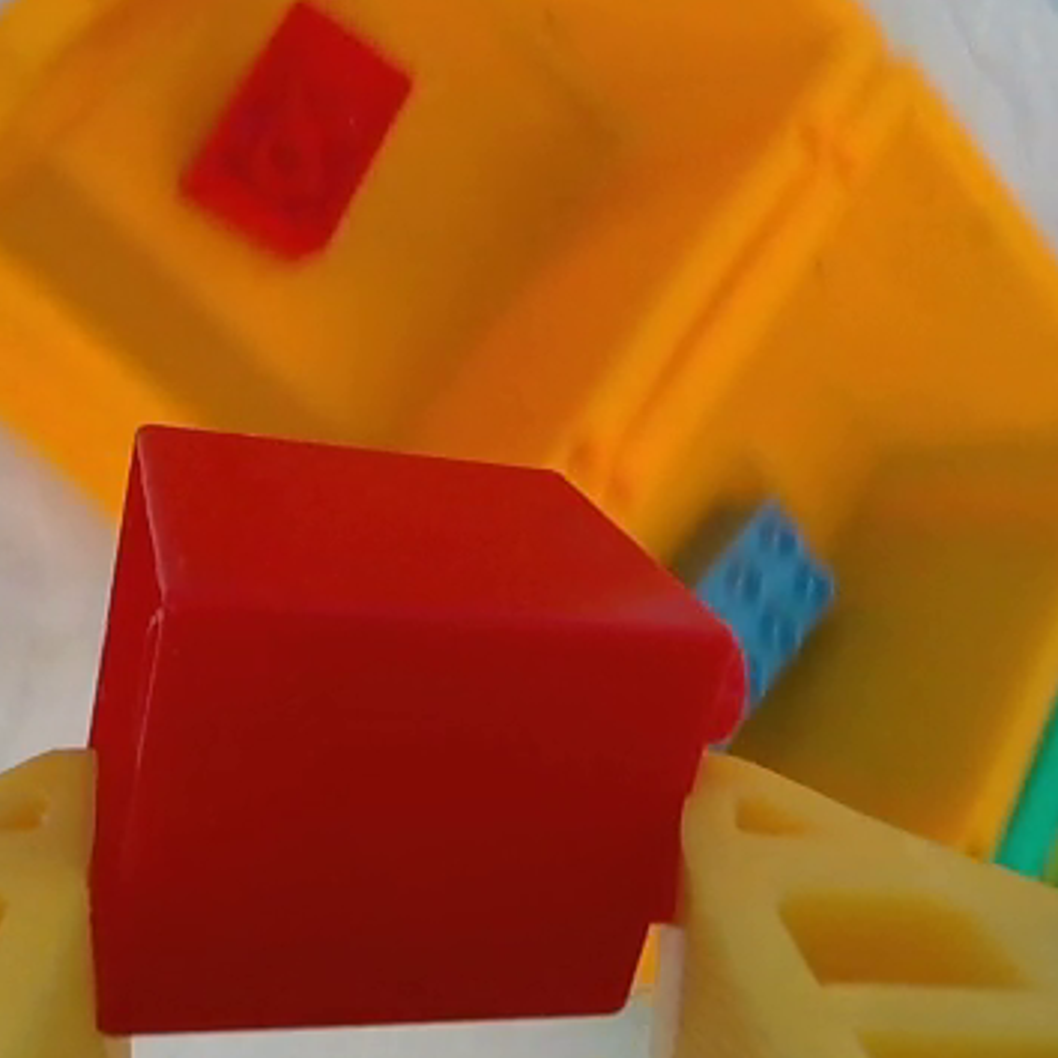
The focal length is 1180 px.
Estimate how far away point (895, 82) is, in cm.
24.7
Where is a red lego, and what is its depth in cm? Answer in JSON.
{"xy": [387, 712], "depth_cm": 7.2}
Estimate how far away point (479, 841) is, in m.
0.075
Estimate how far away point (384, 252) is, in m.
0.278
